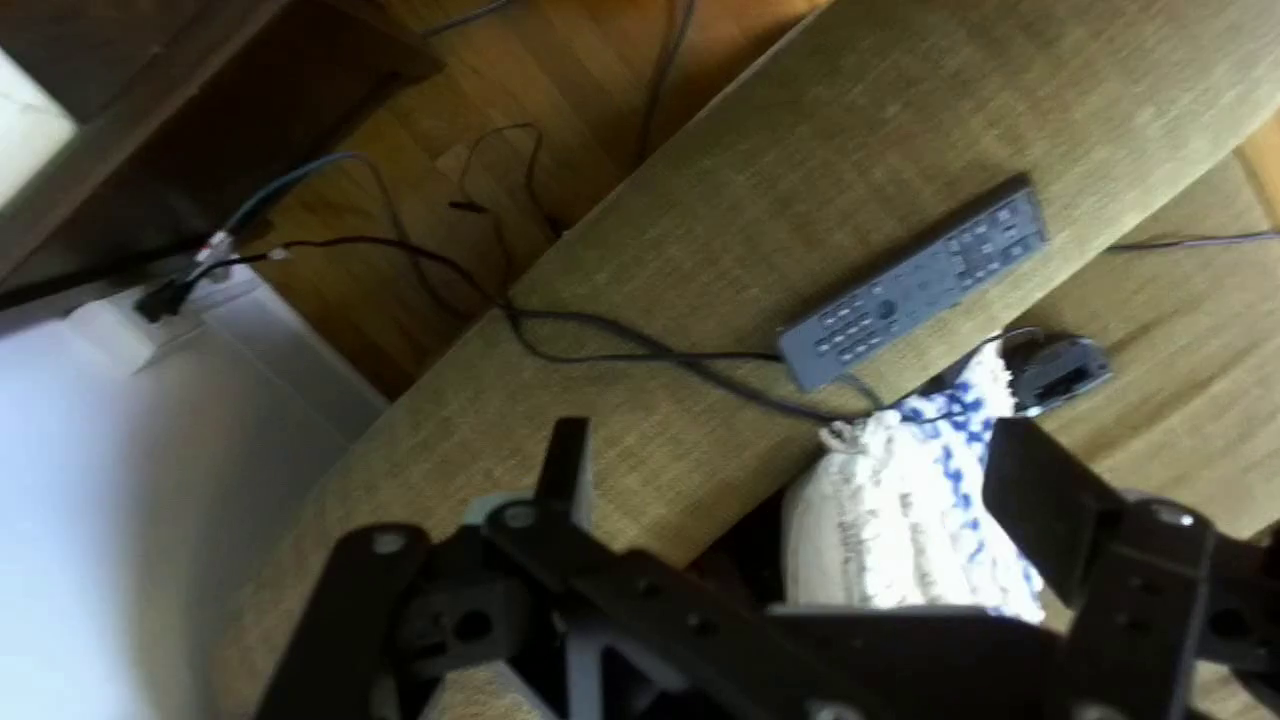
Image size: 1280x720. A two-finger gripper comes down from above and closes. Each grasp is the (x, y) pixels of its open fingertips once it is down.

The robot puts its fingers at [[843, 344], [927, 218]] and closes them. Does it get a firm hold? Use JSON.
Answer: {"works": false, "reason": "too_narrow"}

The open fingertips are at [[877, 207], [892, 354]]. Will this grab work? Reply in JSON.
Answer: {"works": true}

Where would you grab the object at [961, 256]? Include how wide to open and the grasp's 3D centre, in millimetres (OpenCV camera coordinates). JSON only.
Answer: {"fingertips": [[889, 201], [899, 350]], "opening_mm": 90, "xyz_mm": [150, -52, 443]}

